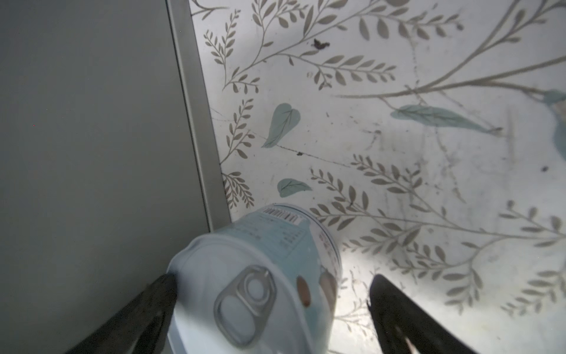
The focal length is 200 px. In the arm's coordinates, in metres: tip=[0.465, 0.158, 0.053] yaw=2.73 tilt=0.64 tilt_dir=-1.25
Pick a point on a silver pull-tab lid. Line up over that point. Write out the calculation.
Silver pull-tab lid: at (257, 269)
Where the gripper would land: (270, 285)
Offset right in the picture ≈ 0.004 m
Offset up in the picture ≈ 0.017 m
Picture right, in the arm's axes = (cos(yaw), sin(yaw)) = (cos(2.73), sin(2.73)) = (-0.916, 0.400)
Picture up, in the arm's axes = (-sin(yaw), cos(yaw)) = (-0.400, -0.916)
Move = offset right · picture right + offset up · picture up = 0.004 · (-0.916, 0.400) + 0.017 · (-0.400, -0.916) = (-0.010, -0.014) m
Goal = tip + move = (0.465, 0.158) + (-0.010, -0.014) = (0.455, 0.144) m
Distance to move = √((-0.010)² + (-0.014)²) = 0.017 m
Already lined up (within 0.02 m)? 0.017 < 0.02, so yes
